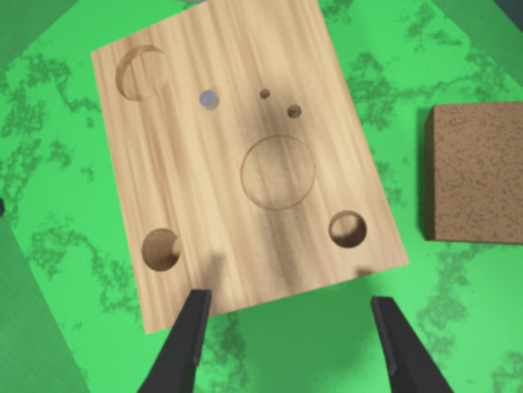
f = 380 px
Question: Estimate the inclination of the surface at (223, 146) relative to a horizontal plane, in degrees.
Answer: 0°

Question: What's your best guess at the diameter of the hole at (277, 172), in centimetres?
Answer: 4cm

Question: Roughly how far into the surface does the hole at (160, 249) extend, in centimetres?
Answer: 4cm

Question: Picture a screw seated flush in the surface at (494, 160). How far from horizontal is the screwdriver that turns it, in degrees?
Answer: 90°

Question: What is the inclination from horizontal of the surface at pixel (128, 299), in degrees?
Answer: 0°

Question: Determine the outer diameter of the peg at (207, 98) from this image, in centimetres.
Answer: 1cm

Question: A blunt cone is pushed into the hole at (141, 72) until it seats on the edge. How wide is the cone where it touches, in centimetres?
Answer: 4cm

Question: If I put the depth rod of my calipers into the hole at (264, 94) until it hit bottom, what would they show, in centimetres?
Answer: 1cm

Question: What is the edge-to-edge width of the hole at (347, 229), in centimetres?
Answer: 2cm

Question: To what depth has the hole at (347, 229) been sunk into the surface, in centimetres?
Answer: 3cm

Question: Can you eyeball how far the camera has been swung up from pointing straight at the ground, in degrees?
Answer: 16°

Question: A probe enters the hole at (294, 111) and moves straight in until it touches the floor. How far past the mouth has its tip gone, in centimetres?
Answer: 1cm

